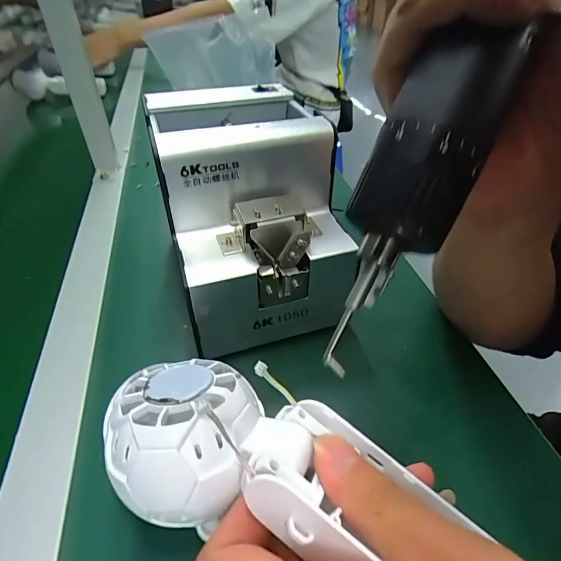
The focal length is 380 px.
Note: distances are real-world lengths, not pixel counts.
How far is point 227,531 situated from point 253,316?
160 mm

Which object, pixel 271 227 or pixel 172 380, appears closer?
pixel 172 380

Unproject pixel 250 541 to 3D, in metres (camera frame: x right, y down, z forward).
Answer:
(-0.010, 0.086, 0.125)

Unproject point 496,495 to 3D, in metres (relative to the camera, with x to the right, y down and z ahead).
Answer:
(0.147, 0.147, 0.258)

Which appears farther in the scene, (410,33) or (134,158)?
(134,158)

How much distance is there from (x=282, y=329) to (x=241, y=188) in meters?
0.11

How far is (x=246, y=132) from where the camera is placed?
26.2cm

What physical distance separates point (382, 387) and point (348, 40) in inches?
53.61

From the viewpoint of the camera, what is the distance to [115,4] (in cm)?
161.6

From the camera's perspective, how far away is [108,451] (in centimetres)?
14.4

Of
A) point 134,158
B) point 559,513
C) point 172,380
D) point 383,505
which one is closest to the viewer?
point 383,505

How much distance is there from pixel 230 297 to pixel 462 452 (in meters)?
0.20

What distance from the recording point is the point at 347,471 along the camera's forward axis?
0.436ft

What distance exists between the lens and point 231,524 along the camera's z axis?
0.13m

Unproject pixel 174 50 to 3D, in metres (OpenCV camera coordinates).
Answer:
(-0.136, -0.297, 0.495)

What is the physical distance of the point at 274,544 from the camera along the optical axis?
0.13m

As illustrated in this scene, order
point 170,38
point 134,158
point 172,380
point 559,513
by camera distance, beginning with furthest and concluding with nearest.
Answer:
point 134,158 → point 170,38 → point 559,513 → point 172,380

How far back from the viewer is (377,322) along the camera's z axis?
0.30m

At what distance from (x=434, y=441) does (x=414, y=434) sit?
0.01 metres

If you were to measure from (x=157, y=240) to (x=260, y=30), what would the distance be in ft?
0.99

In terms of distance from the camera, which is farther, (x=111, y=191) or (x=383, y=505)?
(x=111, y=191)

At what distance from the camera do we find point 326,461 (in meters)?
0.14

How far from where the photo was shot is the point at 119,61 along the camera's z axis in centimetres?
89.5
